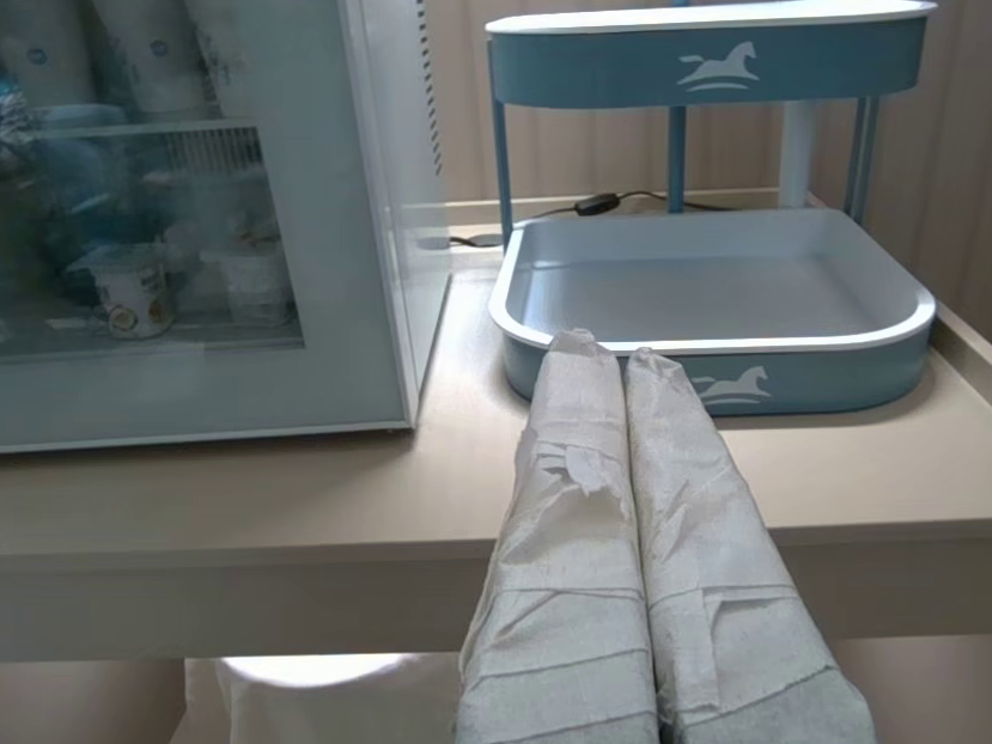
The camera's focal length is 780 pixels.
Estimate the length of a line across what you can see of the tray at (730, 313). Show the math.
True span ~ 32.8 cm
Endpoints: (496, 322), (935, 306)
Span in pixels = sqrt((935 - 496)**2 + (322 - 306)**2) = 439 px
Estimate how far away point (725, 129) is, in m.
0.996
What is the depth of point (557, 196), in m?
1.030
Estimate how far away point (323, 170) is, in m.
0.458
